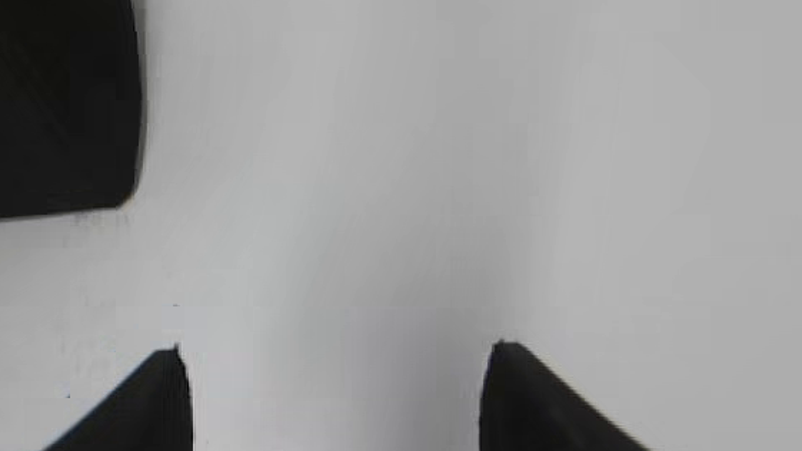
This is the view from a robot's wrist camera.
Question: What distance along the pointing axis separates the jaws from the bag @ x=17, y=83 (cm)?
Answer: 21.9

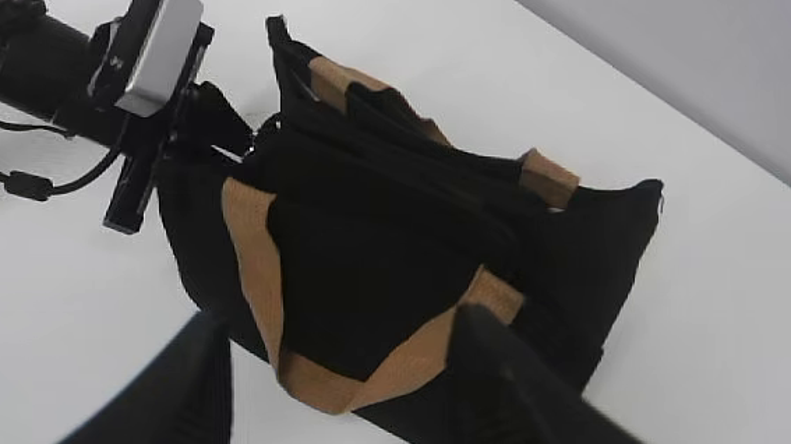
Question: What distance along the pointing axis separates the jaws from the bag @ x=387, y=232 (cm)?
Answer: 19.5

